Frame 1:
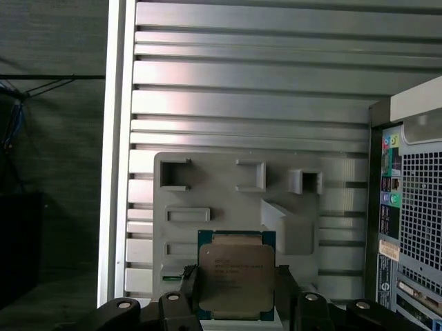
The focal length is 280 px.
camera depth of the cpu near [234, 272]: 0.153 m.
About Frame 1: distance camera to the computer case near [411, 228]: 0.290 m.
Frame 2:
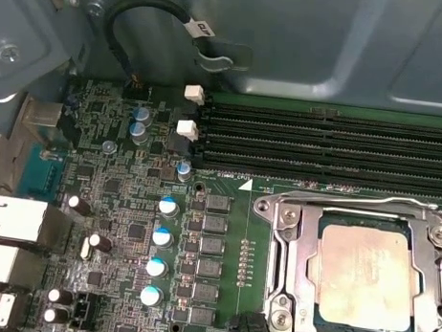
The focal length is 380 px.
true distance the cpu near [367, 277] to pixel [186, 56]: 0.133 m.
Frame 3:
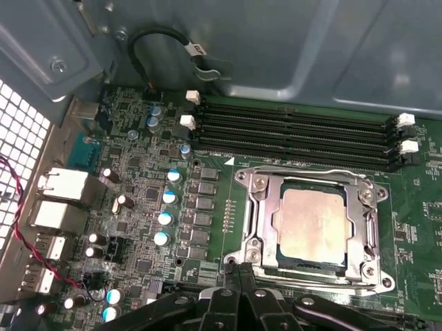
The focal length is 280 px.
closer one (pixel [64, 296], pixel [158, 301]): Pixel [158, 301].
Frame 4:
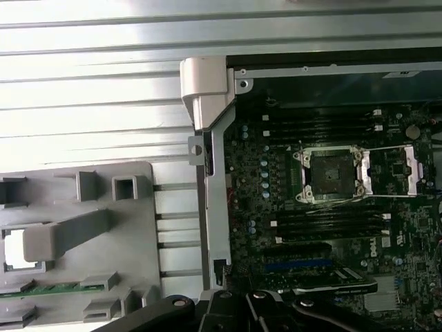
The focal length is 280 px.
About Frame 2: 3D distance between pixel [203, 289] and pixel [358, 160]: 0.099 m.
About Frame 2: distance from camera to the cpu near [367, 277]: 0.162 m.
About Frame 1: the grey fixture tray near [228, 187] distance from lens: 0.359 m.
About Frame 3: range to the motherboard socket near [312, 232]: 0.166 m.
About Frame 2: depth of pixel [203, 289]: 0.162 m.
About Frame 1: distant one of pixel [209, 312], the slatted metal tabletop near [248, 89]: The slatted metal tabletop near [248, 89].
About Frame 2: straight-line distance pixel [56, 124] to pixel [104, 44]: 0.044 m.
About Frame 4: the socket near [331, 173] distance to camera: 0.362 m.
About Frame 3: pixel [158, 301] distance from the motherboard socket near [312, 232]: 0.103 m.
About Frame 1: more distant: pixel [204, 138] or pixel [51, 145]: Pixel [51, 145].
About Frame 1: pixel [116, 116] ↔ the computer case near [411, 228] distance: 0.377 m.
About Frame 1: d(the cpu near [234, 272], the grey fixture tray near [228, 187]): 0.208 m.
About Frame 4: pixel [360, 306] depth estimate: 0.361 m.
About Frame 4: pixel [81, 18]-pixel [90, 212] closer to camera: Pixel [90, 212].
